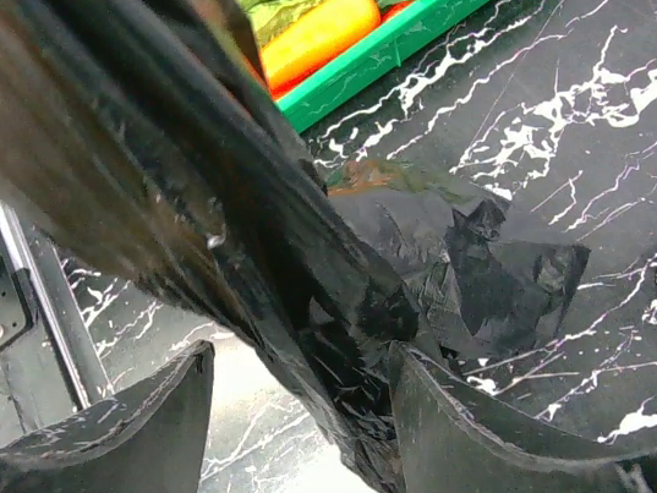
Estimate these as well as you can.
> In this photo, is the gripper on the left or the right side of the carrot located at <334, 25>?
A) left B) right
A
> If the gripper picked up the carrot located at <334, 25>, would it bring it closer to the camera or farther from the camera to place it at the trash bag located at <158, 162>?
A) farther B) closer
B
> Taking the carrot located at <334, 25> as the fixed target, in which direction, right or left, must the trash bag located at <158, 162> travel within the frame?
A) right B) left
A
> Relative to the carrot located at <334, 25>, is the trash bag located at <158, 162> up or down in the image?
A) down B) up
A
